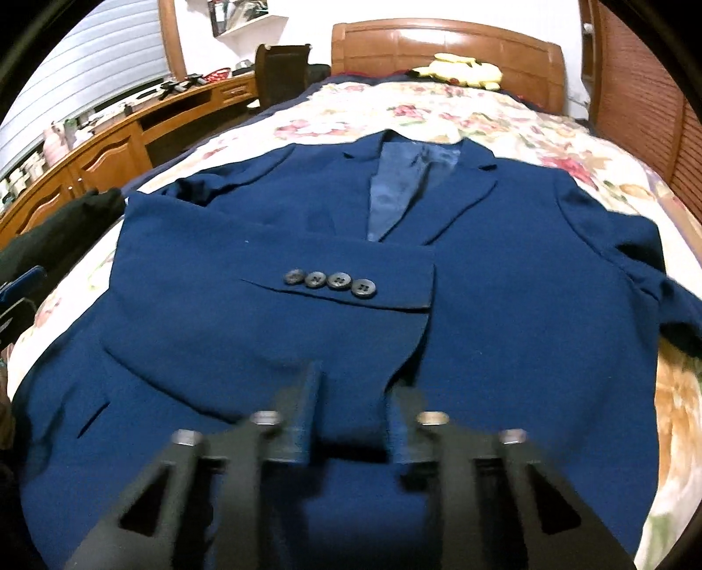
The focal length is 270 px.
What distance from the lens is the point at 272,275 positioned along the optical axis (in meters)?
0.171

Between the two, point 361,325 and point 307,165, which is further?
point 307,165

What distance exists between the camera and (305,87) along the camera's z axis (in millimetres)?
1143

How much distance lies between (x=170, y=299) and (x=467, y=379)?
19.3cm

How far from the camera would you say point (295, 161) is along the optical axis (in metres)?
0.327

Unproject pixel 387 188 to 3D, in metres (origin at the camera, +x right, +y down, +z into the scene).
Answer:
(0.041, -0.108, 0.254)

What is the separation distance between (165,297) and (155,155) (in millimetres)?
1309

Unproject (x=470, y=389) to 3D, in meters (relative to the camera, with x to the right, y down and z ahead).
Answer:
(0.058, 0.042, 0.112)

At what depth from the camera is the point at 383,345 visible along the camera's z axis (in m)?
0.133

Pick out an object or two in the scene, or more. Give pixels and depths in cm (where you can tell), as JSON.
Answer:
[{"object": "dark garment", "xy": [52, 232]}, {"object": "buttoned cuff", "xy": [333, 280], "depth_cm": 15.9}, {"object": "desk", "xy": [109, 145]}]

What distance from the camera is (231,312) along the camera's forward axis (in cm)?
15.5

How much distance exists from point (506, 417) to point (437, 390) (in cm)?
3.6

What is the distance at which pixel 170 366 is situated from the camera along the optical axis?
13.4 centimetres

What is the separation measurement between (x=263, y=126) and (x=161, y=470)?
85.8 cm

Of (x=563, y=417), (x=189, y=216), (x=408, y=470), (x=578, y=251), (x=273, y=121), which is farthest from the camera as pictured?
(x=273, y=121)

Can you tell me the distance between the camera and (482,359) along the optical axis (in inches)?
4.77

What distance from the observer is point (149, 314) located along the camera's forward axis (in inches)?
6.24
